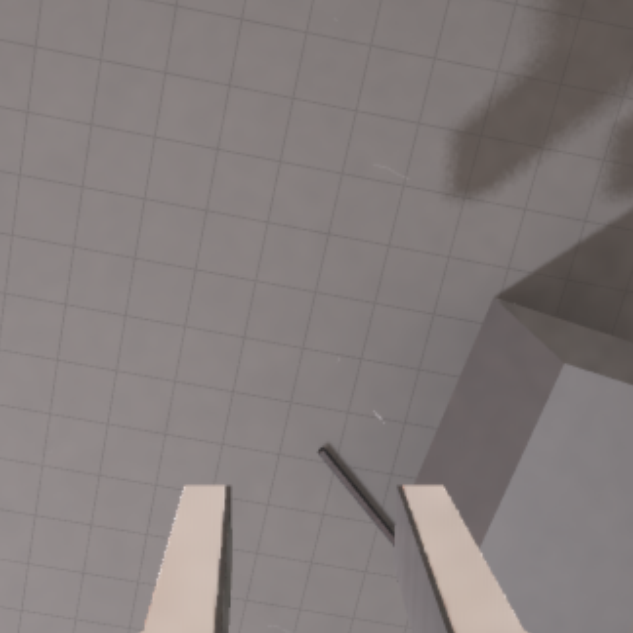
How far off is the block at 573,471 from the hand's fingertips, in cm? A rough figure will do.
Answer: 8cm
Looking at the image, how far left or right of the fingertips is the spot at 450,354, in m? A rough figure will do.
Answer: 0.05m right
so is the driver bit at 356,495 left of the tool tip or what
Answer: no
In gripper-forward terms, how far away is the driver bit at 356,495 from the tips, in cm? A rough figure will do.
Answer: 8cm
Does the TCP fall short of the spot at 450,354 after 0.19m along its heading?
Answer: no
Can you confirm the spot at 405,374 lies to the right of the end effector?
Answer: yes
